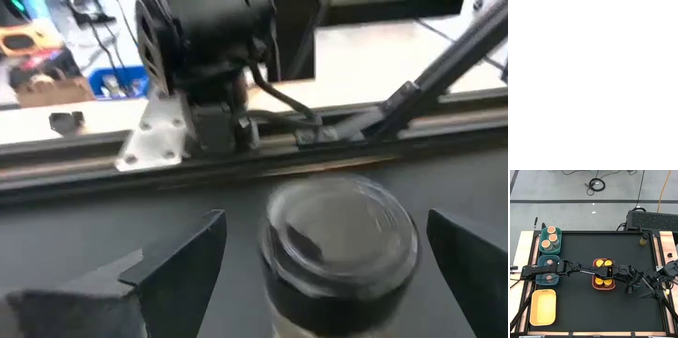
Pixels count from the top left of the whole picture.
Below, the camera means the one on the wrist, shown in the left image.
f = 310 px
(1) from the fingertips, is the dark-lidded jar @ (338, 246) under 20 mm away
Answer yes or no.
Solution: no
